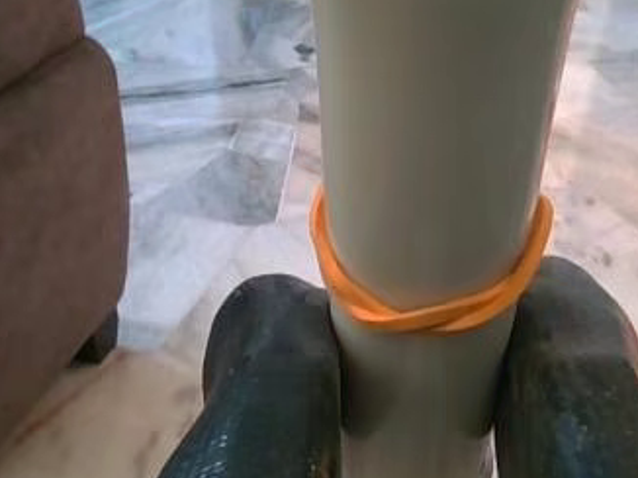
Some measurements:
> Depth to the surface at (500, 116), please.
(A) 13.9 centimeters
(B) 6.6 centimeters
(B) 6.6 centimeters
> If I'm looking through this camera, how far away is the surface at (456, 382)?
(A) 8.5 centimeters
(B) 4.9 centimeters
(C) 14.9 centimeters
(A) 8.5 centimeters
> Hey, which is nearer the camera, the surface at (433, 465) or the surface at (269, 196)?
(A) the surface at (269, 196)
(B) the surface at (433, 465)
(B) the surface at (433, 465)
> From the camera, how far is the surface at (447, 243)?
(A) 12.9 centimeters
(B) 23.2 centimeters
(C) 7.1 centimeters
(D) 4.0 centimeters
(C) 7.1 centimeters
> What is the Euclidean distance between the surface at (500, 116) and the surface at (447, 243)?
1.2 centimeters
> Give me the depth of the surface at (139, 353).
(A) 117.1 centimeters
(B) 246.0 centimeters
(A) 117.1 centimeters
